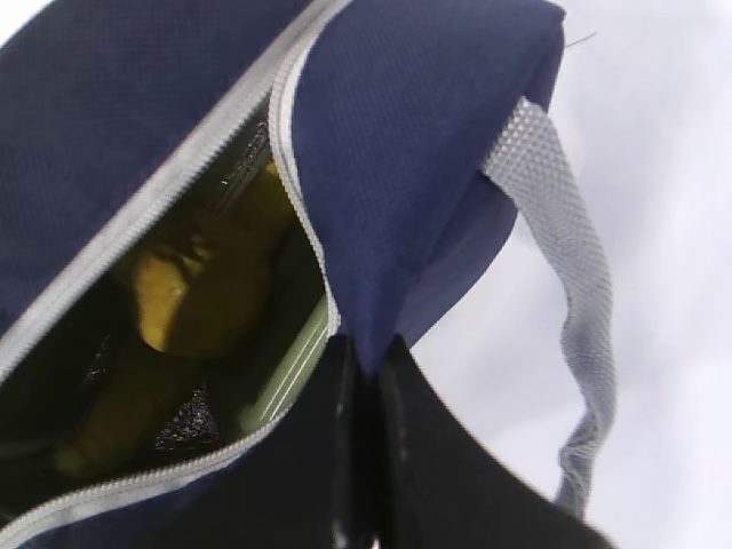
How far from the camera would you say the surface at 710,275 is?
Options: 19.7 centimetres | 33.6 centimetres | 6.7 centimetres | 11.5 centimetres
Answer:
33.6 centimetres
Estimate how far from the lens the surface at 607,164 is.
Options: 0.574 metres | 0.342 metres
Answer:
0.342 metres
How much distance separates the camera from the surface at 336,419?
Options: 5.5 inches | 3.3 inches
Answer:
3.3 inches
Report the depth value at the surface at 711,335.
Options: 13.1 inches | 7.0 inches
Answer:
13.1 inches
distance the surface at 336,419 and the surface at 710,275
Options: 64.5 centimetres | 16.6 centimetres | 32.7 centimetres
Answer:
32.7 centimetres
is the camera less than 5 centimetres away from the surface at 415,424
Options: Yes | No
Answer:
No
